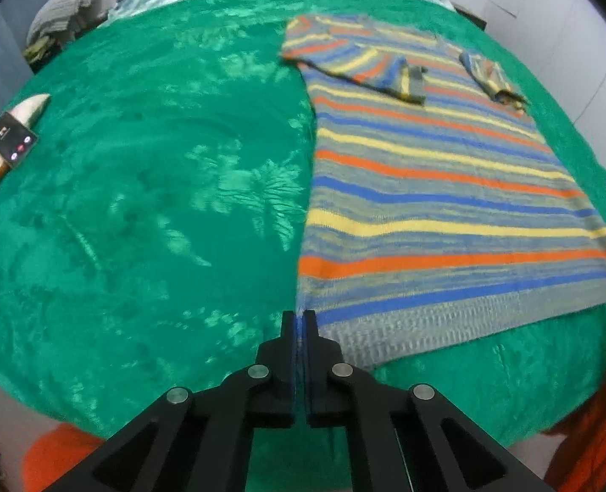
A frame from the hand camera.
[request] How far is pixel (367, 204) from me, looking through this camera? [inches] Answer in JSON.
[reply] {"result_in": 6.9}
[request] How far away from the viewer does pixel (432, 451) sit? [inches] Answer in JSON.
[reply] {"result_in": 1.7}
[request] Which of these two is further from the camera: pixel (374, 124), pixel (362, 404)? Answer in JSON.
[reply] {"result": "pixel (374, 124)"}
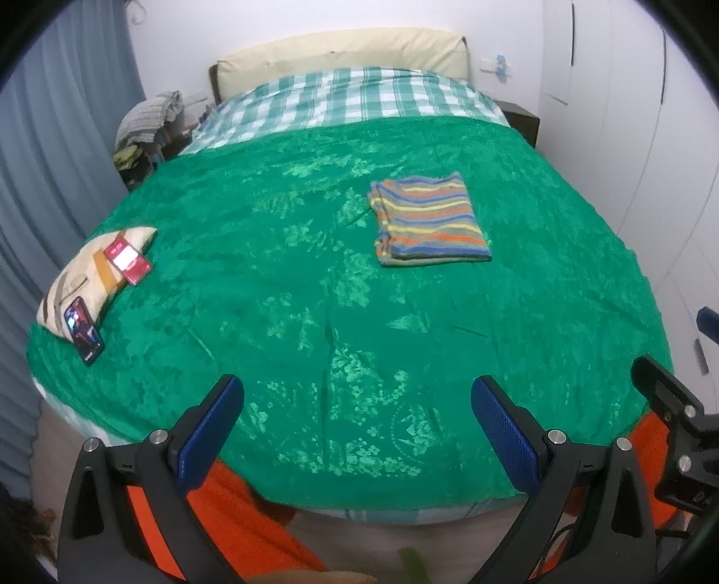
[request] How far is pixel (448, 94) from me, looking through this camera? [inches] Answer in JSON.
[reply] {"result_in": 43.9}
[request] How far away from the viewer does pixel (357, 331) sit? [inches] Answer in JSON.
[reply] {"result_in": 14.6}
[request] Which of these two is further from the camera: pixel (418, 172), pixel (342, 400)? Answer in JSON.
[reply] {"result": "pixel (418, 172)"}
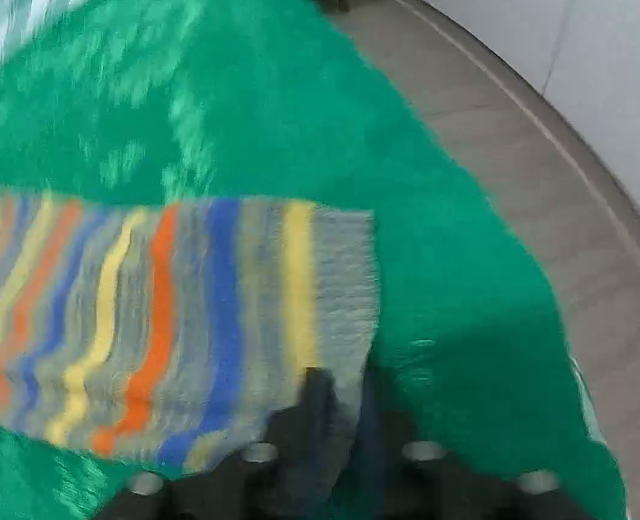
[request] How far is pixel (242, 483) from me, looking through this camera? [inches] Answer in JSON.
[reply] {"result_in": 2.5}
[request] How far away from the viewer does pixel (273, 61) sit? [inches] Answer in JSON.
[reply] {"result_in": 8.2}
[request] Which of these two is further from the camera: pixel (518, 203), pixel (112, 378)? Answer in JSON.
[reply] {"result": "pixel (518, 203)"}
